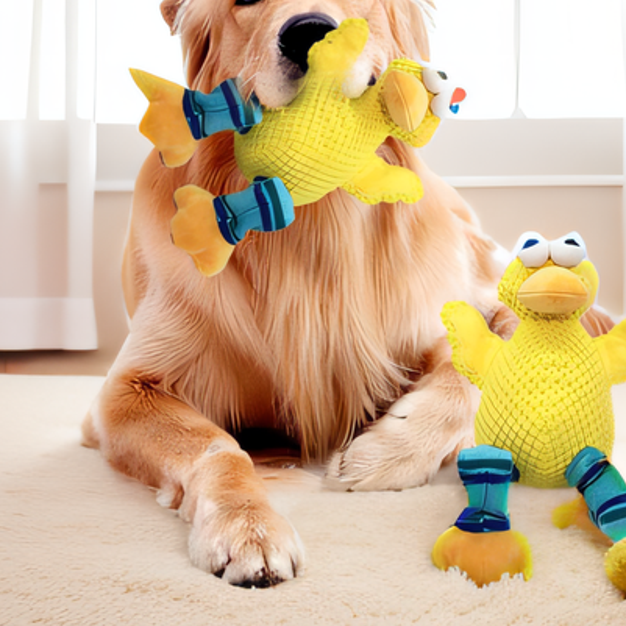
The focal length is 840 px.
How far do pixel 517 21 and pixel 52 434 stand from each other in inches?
68.2

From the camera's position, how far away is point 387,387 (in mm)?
1032

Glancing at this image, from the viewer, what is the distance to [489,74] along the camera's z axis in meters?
2.38

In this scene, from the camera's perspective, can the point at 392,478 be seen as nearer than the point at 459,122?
Yes

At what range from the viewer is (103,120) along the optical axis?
2.45 meters

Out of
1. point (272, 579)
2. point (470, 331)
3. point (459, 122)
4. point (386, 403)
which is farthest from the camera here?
point (459, 122)

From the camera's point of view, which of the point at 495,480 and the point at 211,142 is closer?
the point at 495,480

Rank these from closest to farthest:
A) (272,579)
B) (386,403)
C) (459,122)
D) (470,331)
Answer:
(272,579) → (470,331) → (386,403) → (459,122)

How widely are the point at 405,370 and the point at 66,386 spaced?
1066mm

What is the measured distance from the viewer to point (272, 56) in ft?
2.84

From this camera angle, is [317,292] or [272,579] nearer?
[272,579]

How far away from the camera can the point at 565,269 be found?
0.81 meters

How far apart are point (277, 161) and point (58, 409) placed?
0.91 meters

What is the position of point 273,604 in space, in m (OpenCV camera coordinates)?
(-0.03, 0.21, 0.64)

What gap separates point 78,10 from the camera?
90.5 inches

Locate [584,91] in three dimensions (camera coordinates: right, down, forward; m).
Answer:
(0.78, -0.64, 2.33)

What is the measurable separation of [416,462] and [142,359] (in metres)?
0.36

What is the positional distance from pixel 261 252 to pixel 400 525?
0.35 m

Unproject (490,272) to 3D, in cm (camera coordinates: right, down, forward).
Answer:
(27, -6, 123)

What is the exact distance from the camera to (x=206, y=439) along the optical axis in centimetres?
93

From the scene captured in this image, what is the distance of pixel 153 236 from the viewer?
1.07 m

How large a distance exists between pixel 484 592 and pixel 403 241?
0.49m

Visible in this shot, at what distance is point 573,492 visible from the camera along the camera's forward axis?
0.86m
